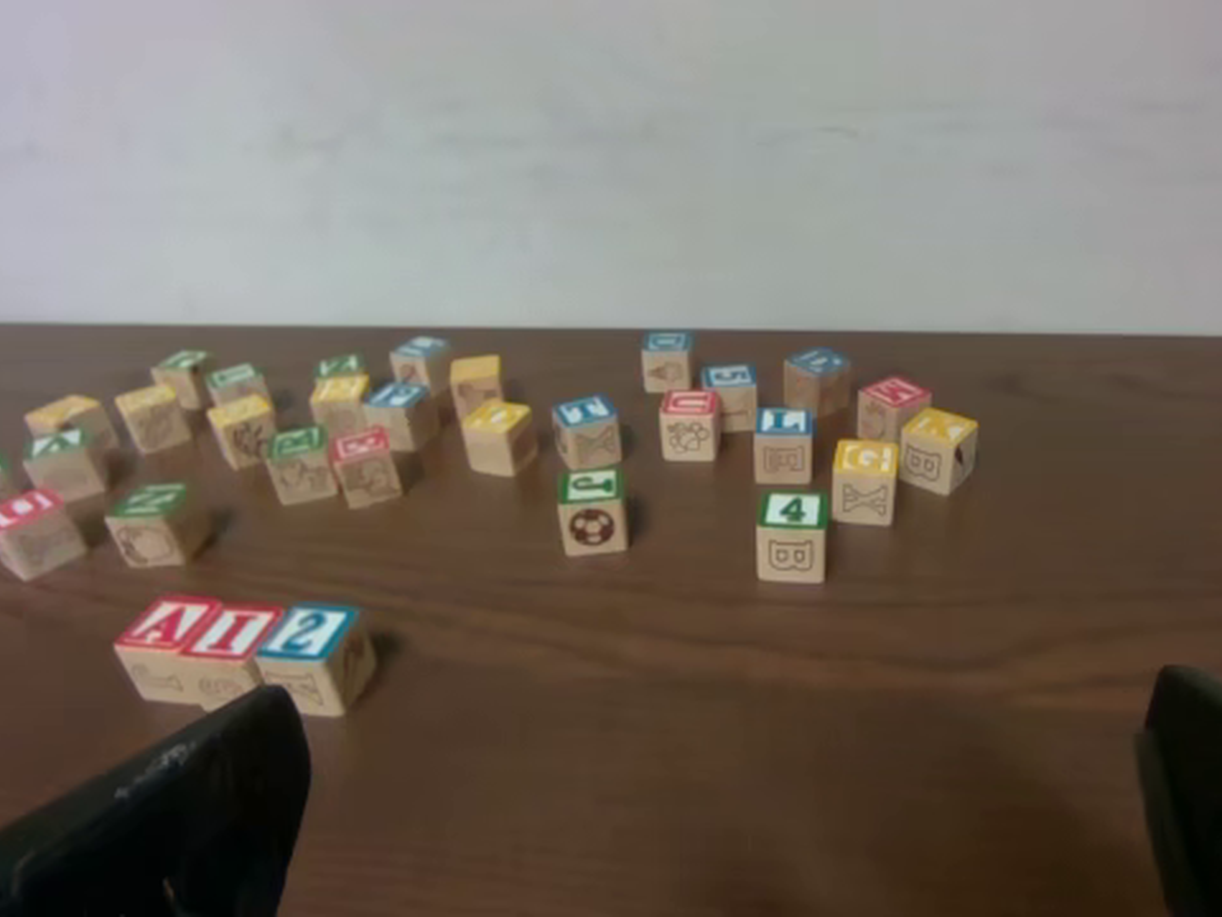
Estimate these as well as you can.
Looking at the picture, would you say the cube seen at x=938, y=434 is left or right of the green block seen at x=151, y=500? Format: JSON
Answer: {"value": "right"}
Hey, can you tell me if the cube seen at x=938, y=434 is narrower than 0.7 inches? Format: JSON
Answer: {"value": false}
